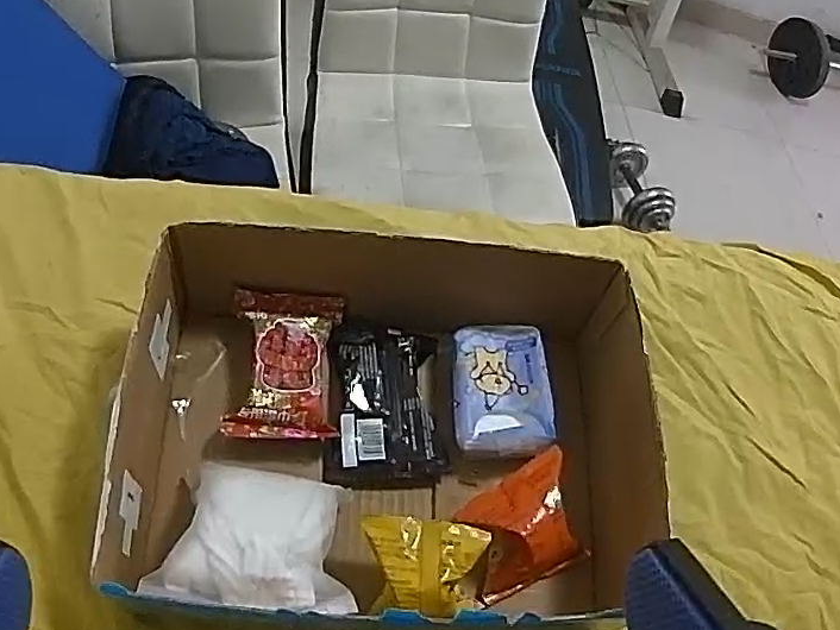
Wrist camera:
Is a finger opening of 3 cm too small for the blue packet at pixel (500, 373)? yep
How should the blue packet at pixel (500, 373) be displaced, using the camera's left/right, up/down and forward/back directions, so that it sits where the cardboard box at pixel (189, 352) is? left 23.6 cm, up 1.5 cm and forward 2.6 cm
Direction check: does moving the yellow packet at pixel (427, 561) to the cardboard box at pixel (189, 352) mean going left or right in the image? left
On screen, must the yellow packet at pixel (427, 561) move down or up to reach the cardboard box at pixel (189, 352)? up
